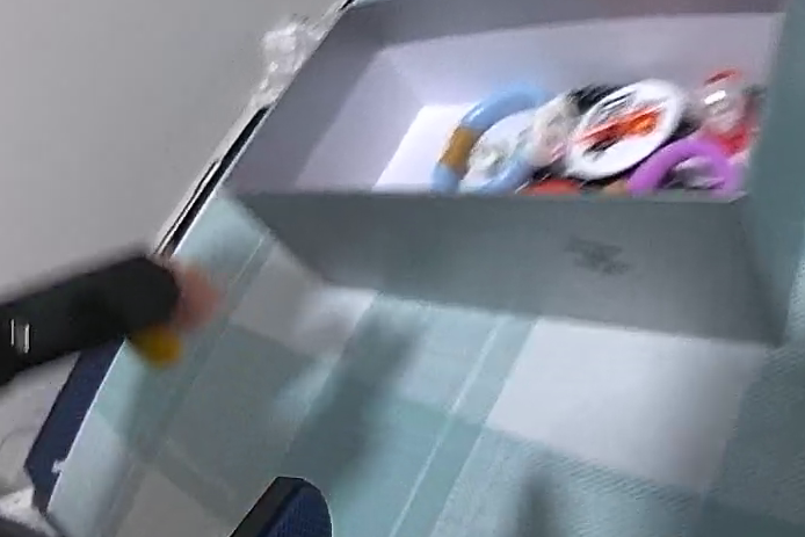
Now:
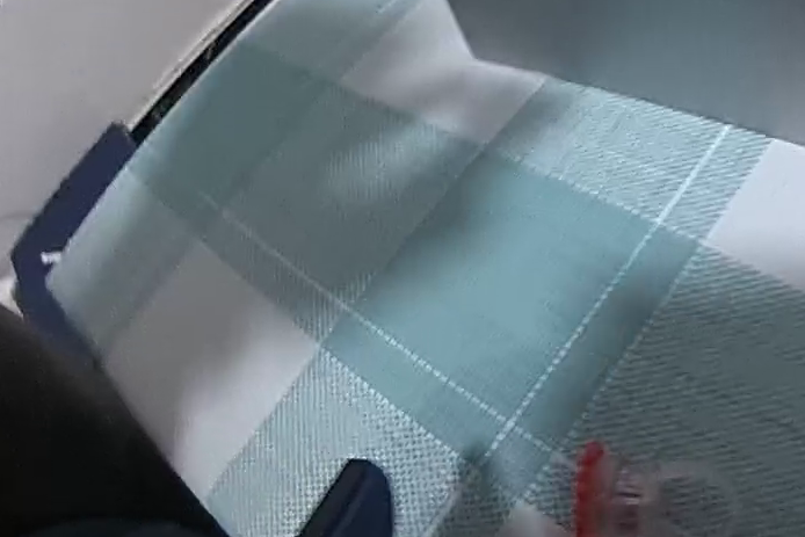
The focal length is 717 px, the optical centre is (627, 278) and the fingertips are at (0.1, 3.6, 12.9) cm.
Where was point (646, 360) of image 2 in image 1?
[452, 524]
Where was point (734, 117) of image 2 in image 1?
[510, 305]
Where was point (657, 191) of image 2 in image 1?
[453, 384]
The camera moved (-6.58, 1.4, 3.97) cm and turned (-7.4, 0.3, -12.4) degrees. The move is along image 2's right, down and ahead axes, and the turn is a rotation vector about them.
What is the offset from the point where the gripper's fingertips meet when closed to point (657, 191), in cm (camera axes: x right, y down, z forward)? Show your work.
In image 1: (453, 384)
Lens distortion: small
Without the rotation = (453, 384) rotated by (7.4, -0.3, 12.4) degrees = (442, 252)
Shift in x = 442 - 657 = -215 px
Pixels from centre = 442 - 627 = -185 px
Depth = (focal length × move right - pixels from centre × move ahead) / shift = (717 × (-6.58) - (-185) × 3.97) / (-215) = (-4717.86 - (-734.45)) / (-215) = -3983.41 / (-215) = 18.5 cm
Right of the camera = (x - centre x) × depth / focal length = (657 - 627) × 18.5 / 717 = 0.8 cm
Down from the camera = (y - centre y) × depth / focal length = (191 - 278) × 18.5 / 717 = -2.2 cm
Offset = (right, down, depth) - fingertips = (0.8, -2.2, 18.5) - (0.1, 3.6, 12.9) = (0.7, -5.8, 5.6) cm
Would the fingertips close on that exact spot? no
